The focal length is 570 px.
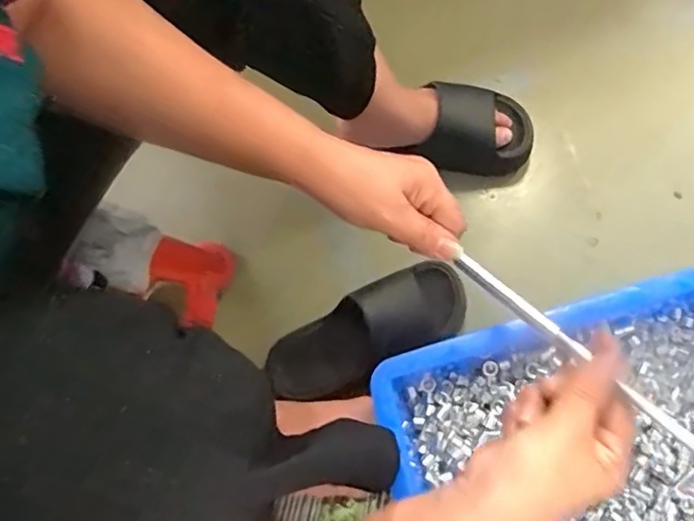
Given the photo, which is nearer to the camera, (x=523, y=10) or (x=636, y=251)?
(x=636, y=251)

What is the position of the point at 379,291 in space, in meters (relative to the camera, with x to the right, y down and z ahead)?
(0.042, 0.034, 0.667)

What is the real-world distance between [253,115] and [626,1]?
27.58 inches

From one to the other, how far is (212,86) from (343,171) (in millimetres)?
100

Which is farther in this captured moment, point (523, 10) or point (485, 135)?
point (523, 10)

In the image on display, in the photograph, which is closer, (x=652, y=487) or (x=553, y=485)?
(x=553, y=485)

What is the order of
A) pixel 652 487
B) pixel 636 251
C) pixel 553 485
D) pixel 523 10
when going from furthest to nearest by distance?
pixel 523 10
pixel 636 251
pixel 652 487
pixel 553 485

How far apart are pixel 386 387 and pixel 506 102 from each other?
47.3 cm

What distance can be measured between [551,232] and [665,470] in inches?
15.53

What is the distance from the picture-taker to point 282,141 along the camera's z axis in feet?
1.299

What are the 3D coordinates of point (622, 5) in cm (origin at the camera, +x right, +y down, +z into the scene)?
(42.2, -39.2, 80.1)

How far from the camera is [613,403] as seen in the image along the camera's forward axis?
31.5 cm

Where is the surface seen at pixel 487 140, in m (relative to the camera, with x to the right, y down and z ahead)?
(0.183, -0.155, 0.710)

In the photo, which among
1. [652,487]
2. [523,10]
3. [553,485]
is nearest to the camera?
[553,485]

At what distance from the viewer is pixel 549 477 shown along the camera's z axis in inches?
11.66

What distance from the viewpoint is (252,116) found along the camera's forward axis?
1.293 feet

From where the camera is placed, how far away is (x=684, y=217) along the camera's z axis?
0.704 metres

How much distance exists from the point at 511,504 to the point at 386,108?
480 mm

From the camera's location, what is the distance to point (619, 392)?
1.033 feet

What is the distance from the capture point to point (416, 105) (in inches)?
26.74

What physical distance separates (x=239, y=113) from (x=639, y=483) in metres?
0.395

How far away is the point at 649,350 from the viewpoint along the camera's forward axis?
44.1 cm

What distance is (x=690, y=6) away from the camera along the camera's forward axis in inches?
30.45
